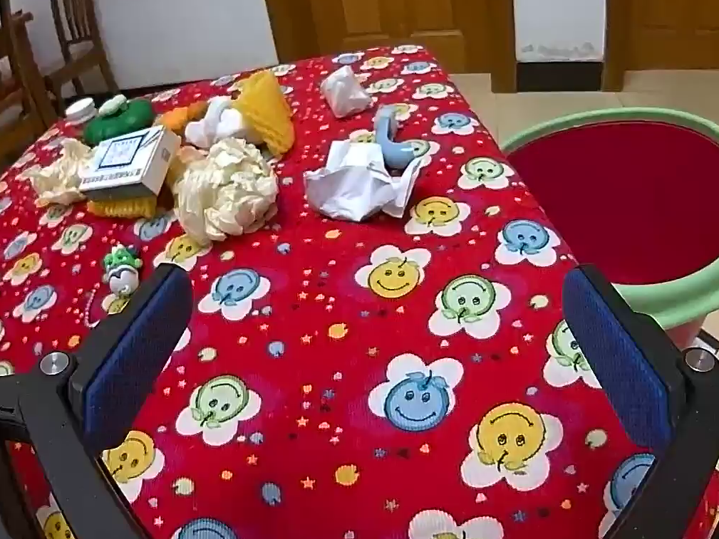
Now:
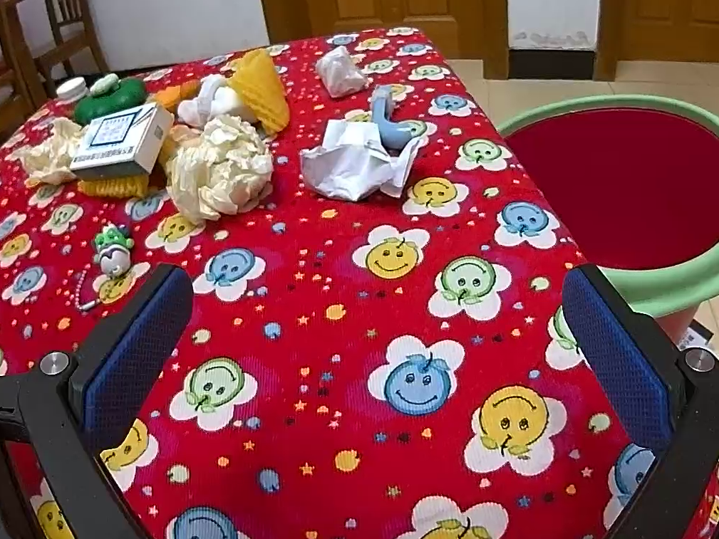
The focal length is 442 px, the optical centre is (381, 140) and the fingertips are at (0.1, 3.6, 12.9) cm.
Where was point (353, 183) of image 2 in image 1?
[355, 204]
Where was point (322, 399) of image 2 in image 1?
[324, 415]
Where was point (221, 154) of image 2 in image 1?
[227, 177]
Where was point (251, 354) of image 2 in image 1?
[255, 372]
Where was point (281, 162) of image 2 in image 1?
[286, 183]
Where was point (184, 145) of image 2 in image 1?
[191, 167]
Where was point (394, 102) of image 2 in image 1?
[397, 121]
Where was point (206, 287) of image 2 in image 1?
[212, 306]
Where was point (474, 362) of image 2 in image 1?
[472, 379]
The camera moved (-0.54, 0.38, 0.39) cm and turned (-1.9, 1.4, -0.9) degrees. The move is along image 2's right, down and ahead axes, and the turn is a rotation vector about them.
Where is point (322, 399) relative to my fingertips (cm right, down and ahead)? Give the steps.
In image 1: (324, 415)
Lens distortion: too large to triangulate
Estimated depth ≈ 15.3 cm
Right of the camera ≈ -2.4 cm
Down from the camera ≈ 10.3 cm
Offset = (right, down, depth) - fingertips = (-2.4, 10.3, 15.3) - (0.1, 3.6, 12.9) = (-2.5, 6.7, 2.4) cm
Between the fingers? no
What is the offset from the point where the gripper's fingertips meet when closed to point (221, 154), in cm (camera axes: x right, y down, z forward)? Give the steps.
In image 1: (227, 177)
Lens distortion: small
With the camera's turn undone = (227, 177) rotated by (1.9, -1.4, 0.9) degrees = (215, 160)
Disparity in x = 215 - 221 = -6 px, too small to triangulate
Estimated depth ≈ 25.4 cm
Right of the camera ≈ -9.6 cm
Down from the camera ≈ 0.9 cm
Offset = (right, down, depth) - fingertips = (-9.6, 0.9, 25.4) - (0.1, 3.6, 12.9) = (-9.7, -2.7, 12.5) cm
Between the fingers? no
